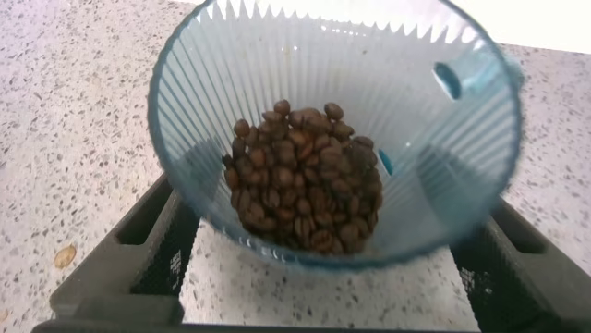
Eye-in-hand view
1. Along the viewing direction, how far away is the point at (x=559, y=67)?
22.2 cm
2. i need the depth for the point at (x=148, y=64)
21.4 cm
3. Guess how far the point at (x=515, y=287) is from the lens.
7.4 cm
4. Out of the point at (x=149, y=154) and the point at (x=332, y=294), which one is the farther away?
The point at (x=149, y=154)
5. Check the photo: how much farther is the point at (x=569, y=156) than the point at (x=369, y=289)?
3.7 cm
